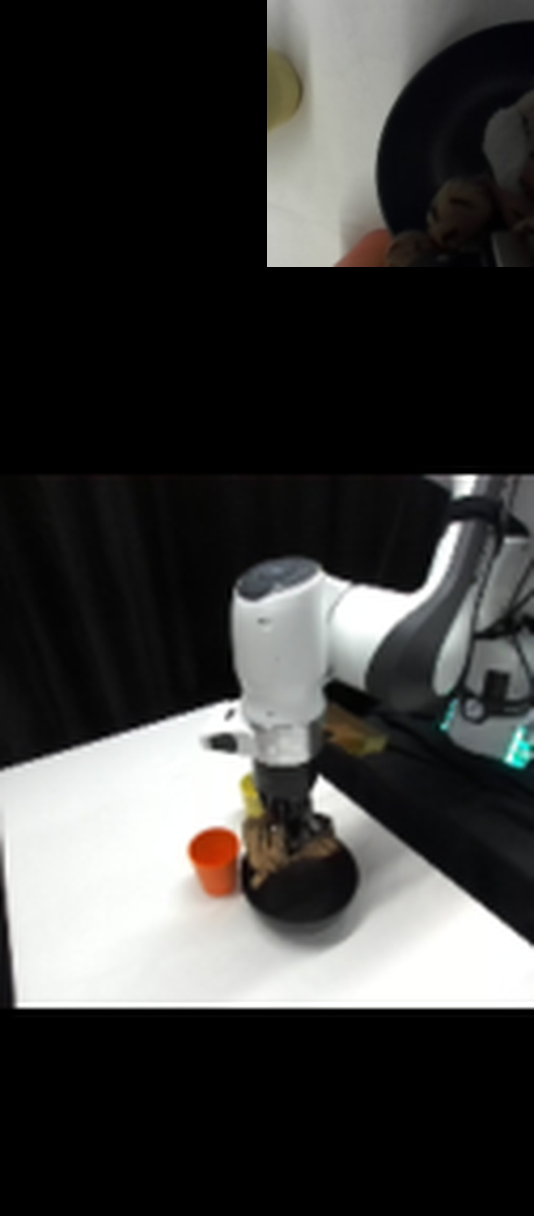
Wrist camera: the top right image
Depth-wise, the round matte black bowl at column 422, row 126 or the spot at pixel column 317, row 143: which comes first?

The round matte black bowl at column 422, row 126.

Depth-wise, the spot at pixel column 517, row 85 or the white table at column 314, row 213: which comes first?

The spot at pixel column 517, row 85.

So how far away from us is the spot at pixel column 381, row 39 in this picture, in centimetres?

25.9 centimetres.

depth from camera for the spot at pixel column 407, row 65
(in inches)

10.2 inches.

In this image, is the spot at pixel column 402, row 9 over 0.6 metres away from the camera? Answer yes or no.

No.

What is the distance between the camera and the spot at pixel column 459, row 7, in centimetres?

24.8 centimetres.

